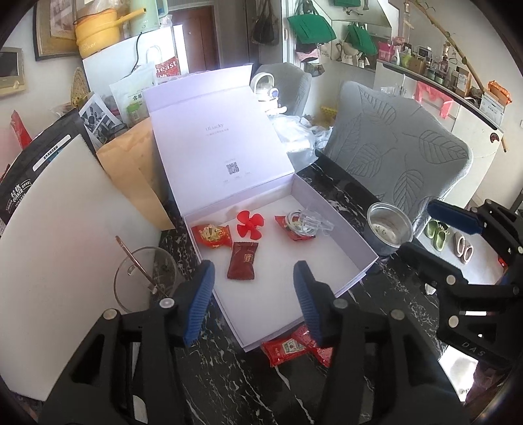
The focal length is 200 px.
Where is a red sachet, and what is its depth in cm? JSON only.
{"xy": [280, 350], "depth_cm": 21.5}
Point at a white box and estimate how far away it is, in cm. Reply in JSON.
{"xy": [209, 121], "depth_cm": 34.9}
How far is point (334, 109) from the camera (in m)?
2.083
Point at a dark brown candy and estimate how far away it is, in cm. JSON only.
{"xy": [240, 267], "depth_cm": 29.6}
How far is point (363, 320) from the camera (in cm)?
6.4
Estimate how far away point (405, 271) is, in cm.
27.6
